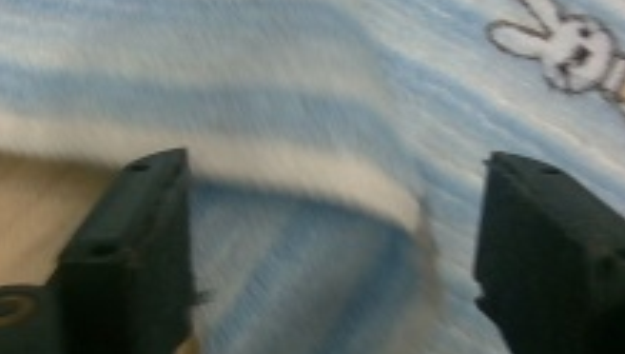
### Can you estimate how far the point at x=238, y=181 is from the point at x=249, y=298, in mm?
22 millimeters

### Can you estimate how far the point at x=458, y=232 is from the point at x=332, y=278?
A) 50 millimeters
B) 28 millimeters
B)

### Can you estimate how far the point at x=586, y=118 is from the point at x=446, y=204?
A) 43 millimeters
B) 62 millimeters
A)

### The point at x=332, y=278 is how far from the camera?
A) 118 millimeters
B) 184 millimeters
A)

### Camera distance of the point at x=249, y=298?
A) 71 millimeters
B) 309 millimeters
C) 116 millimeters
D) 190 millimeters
C)

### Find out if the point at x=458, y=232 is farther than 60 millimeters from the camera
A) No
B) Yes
B)

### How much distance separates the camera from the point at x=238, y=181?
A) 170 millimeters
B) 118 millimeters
B)

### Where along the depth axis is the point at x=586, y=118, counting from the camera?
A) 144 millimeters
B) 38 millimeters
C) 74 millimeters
A)

